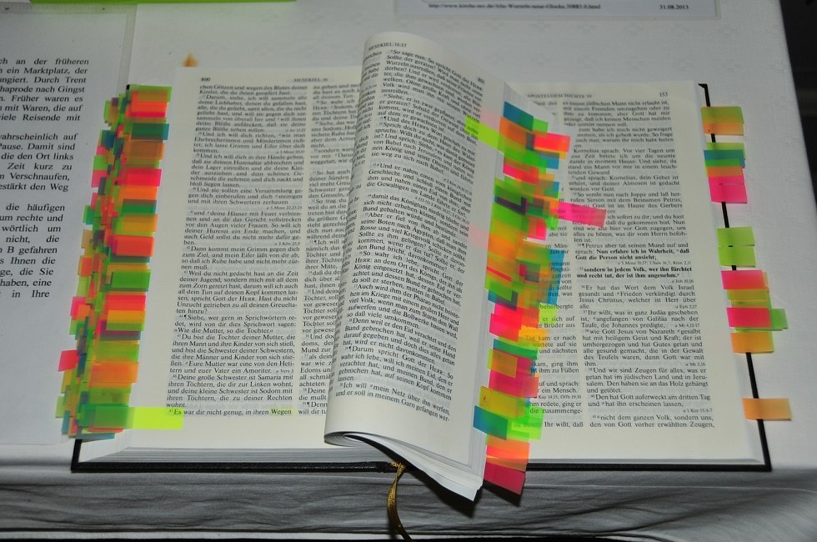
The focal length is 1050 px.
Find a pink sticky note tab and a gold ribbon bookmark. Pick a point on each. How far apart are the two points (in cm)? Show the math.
Pink sticky note tab: pixel (514, 384), depth ≈ 47.9 cm
Gold ribbon bookmark: pixel (393, 502), depth ≈ 46.5 cm
Offset in the image plane ≈ 7.5 cm
Depth offset = 47.9 - 46.5 = 1.4 cm
Straight-line distance = √(offset in the image plane² + depth offset²) = √(7.5² + 1.4²) = 7.6 cm
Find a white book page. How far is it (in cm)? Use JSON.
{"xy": [247, 258], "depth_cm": 50.0}
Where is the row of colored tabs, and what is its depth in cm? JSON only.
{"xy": [518, 283], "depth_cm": 49.7}
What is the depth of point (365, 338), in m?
0.453
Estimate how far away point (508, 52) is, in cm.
55.5
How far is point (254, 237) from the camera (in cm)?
50.4
